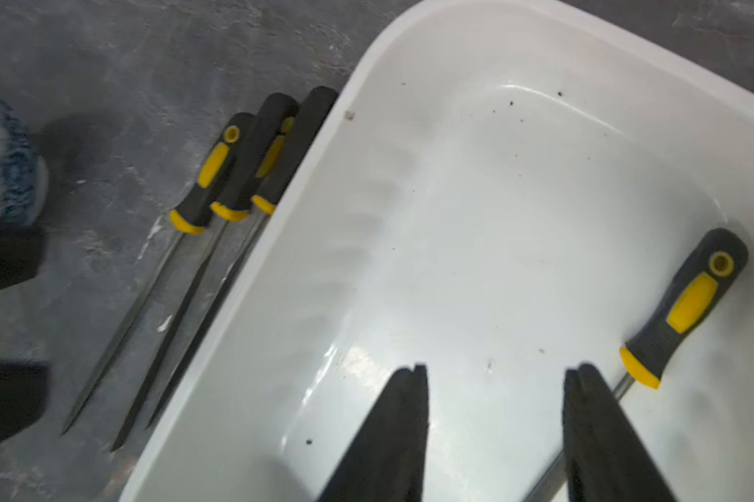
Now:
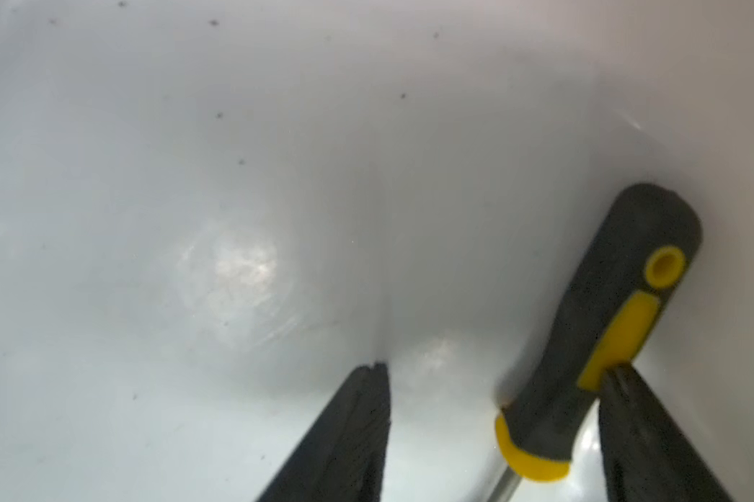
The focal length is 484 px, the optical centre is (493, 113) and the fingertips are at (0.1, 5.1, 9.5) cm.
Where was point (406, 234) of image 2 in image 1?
[586, 227]
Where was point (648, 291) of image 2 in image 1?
[711, 275]
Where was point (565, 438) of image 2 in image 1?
[660, 364]
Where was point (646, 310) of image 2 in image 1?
[709, 285]
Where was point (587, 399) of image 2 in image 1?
[676, 338]
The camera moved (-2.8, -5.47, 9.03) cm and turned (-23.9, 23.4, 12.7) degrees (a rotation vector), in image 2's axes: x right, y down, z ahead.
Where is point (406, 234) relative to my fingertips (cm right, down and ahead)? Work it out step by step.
Same point in image 1: (586, 227)
Lens distortion: small
With the camera's turn undone = (586, 227) rotated by (23.9, -23.4, -12.7) degrees = (384, 20)
Shift in y = 20 - 234 = -214 px
Pixels from centre = 20 - 113 = -93 px
Depth = (focal length * move down - pixels from centre * move ahead) / shift = (484 * (-5.47) - (-93) * 9.03) / (-214) = (-2647.48 - (-839.79)) / (-214) = -1807.69 / (-214) = 8.4 cm
Right of the camera = (x - centre x) * depth / focal length = (406 - 493) * 8.4 / 484 = -1.5 cm
Down from the camera = (y - centre y) * depth / focal length = (234 - 113) * 8.4 / 484 = 2.1 cm
From the fingertips = (right, down, depth) - fingertips = (-1.5, 2.1, 8.4) - (0.1, 5.1, 9.5) = (-1.6, -3.0, -1.1) cm
If I closed now, would that point be between the fingertips? no
